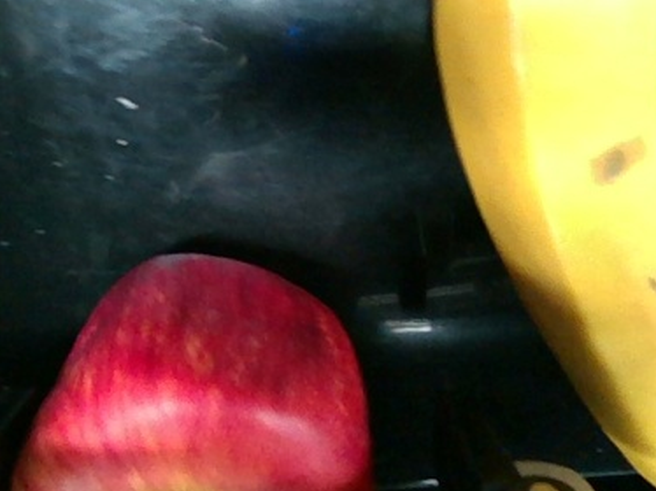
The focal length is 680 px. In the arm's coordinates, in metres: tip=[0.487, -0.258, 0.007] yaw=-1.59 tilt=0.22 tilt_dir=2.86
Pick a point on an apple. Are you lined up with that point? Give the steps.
Apple: pixel (195, 414)
Going straight down, the gripper lands at: (241, 403)
Offset right in the image ~ -0.004 m
Offset up in the image ~ 0.027 m
Image right, in the arm's axes = (cos(yaw), sin(yaw)) = (cos(-1.59), sin(-1.59)) = (-0.019, -1.000)
Image up, in the arm's axes = (-sin(yaw), cos(yaw)) = (1.000, -0.019)
Move = offset right * image right + offset up * image up = -0.004 * (-0.019, -1.000) + 0.027 * (1.000, -0.019) = (0.027, 0.003) m
Goal = tip + move = (0.487, -0.258) + (0.027, 0.003) = (0.514, -0.255) m
Length of the move = sqrt(0.027**2 + 0.003**2) = 0.027 m
Lined up (within 0.02 m)? 0.027 >= 0.02, so no
